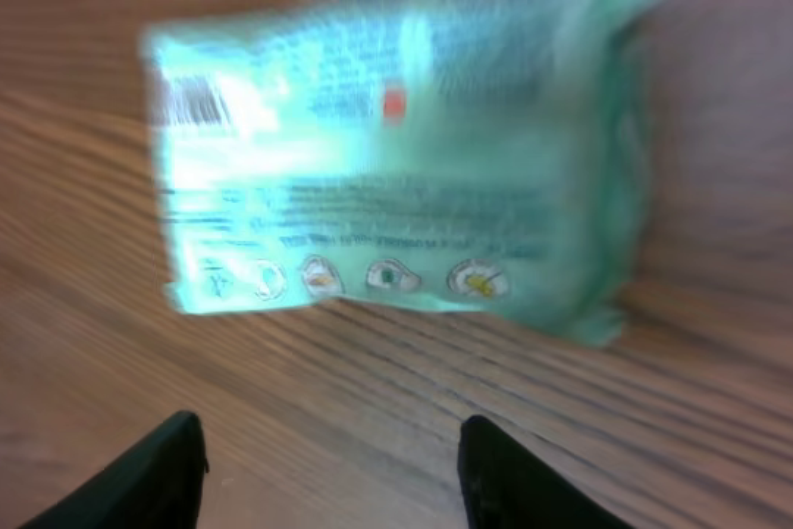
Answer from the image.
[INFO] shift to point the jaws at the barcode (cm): left: 4, up: 6
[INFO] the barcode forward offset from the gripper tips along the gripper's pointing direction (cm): 6
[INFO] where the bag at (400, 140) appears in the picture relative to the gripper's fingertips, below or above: above
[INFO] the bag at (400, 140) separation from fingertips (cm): 6
